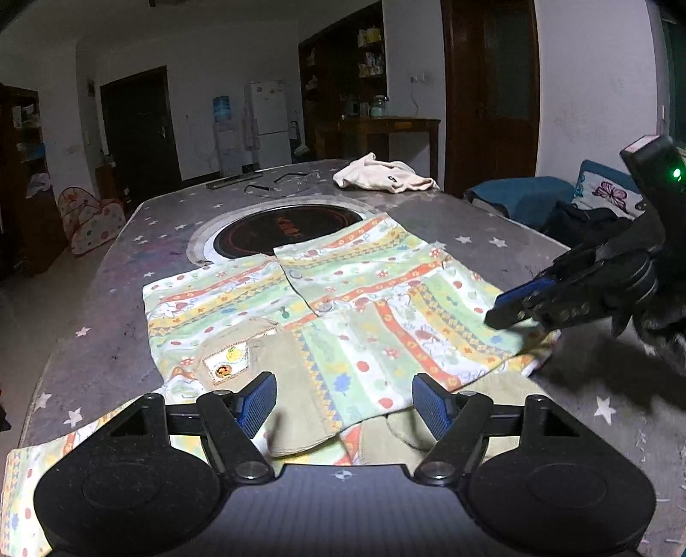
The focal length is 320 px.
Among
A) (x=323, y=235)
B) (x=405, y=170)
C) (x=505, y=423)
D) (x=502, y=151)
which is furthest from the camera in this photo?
(x=502, y=151)

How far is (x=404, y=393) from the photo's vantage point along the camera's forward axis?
0.599 ft

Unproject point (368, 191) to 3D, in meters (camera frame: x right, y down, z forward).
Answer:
(0.047, -0.227, 0.630)

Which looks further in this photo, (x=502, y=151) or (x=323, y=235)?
(x=502, y=151)

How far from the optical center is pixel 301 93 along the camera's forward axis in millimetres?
4130

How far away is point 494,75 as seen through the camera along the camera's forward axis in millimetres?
1770

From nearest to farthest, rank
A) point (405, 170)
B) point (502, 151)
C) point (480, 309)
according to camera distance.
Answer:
point (480, 309) < point (405, 170) < point (502, 151)

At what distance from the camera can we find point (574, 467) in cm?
4.8

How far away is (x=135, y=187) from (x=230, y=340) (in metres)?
4.84

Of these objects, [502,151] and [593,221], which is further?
[502,151]

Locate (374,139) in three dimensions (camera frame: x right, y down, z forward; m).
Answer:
(0.307, -1.666, 2.968)

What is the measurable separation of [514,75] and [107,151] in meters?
4.90

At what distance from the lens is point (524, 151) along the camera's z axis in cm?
178.3

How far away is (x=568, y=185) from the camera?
1.26m

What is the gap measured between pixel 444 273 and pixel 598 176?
5.098 ft

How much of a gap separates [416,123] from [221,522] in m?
2.63

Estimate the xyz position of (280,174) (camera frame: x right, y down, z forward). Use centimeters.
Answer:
(-18.6, -36.5, 85.4)

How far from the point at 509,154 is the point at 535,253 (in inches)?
82.08

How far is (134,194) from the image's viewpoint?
146.62 inches

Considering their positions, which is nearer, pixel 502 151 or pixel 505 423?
pixel 505 423

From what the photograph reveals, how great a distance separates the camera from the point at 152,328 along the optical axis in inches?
10.32

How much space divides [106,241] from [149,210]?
2692 millimetres

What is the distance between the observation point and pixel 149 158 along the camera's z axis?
11.913 feet
